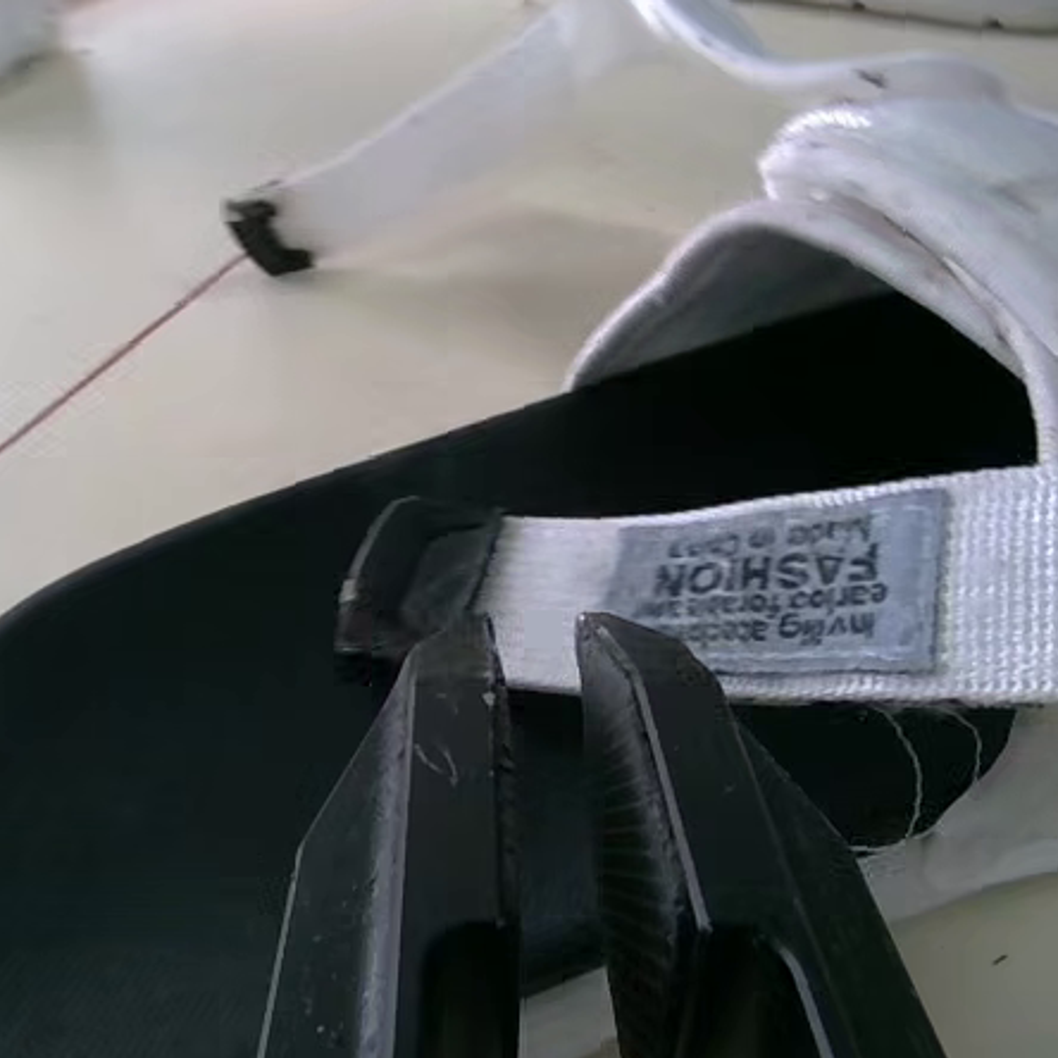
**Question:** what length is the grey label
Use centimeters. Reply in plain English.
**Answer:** 3.6 centimetres end to end.

